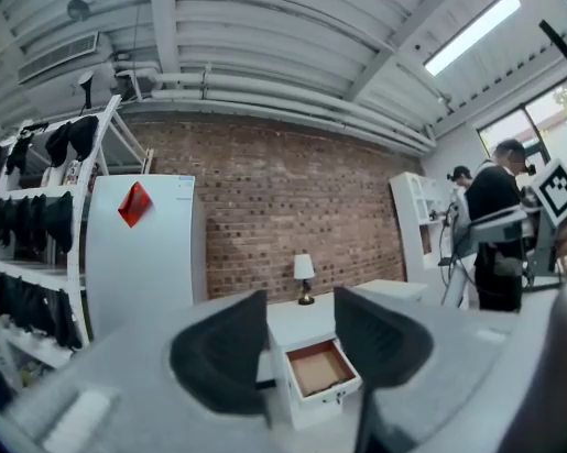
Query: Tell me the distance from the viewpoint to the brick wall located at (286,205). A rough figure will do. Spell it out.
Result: One hundred fifty-five centimetres
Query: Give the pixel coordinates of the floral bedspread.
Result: No floral bedspread visible
